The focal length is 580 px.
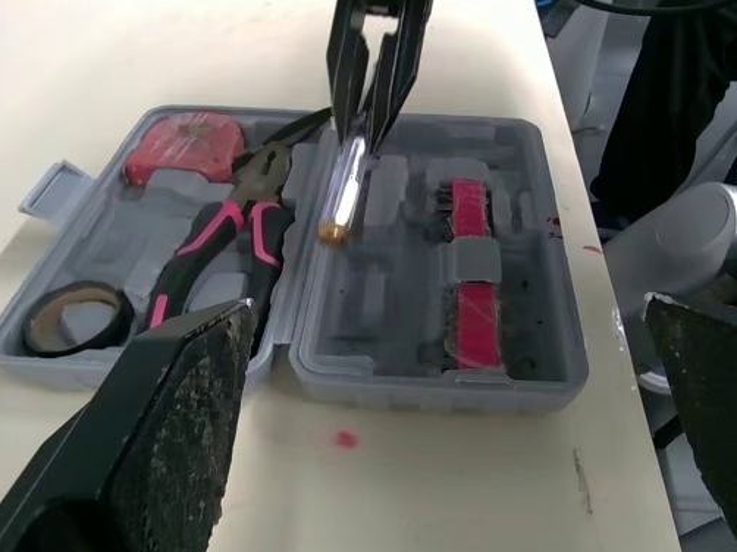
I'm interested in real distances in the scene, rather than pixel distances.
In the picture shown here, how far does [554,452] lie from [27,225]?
0.274m

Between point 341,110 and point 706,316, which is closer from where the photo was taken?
point 706,316

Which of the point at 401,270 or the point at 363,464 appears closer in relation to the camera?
the point at 363,464

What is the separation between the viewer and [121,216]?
292 millimetres

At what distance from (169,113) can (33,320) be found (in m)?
0.164

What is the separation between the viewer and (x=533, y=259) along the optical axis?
27.2cm

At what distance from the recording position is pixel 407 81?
0.284 m

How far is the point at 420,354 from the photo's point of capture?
0.235m

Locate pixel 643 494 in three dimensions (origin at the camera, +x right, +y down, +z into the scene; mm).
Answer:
(101, 80, 204)

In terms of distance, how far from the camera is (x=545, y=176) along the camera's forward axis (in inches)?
11.88

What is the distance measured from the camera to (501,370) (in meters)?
0.221

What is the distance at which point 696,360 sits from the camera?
85 millimetres

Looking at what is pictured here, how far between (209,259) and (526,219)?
15.5 centimetres

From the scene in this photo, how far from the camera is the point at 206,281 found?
25.5cm

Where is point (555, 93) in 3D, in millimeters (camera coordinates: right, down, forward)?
(136, -132, 406)

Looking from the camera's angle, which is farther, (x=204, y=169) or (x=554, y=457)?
(x=204, y=169)

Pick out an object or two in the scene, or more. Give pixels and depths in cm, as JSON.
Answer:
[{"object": "tape roll", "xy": [115, 328], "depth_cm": 23.8}]

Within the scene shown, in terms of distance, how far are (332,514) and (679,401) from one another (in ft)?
0.456
